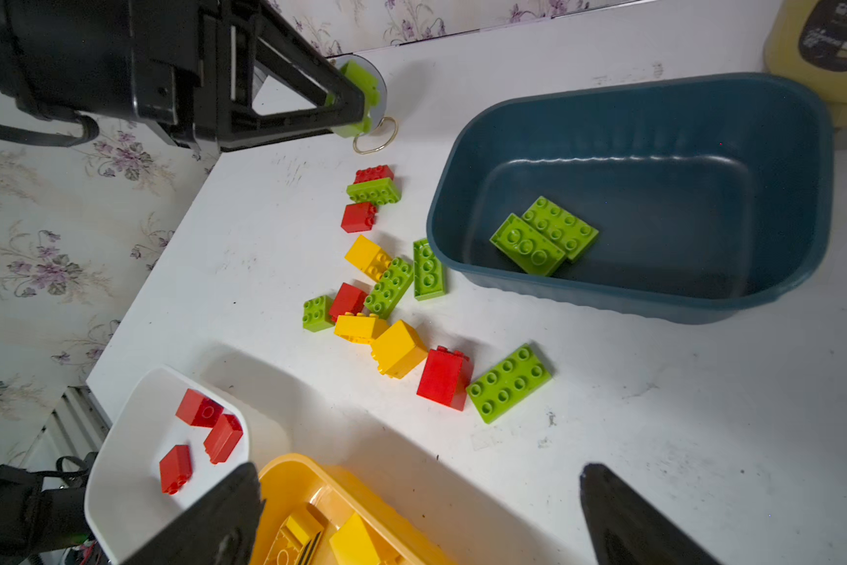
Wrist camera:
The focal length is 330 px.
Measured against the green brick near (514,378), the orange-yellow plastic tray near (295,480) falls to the left in the image.
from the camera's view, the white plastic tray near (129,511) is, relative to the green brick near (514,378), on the left.
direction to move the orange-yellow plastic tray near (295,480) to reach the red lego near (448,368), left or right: right
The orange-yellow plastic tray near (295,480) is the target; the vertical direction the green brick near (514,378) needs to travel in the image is down.
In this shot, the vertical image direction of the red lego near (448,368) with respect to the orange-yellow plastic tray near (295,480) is up.
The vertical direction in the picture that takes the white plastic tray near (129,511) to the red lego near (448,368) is up.
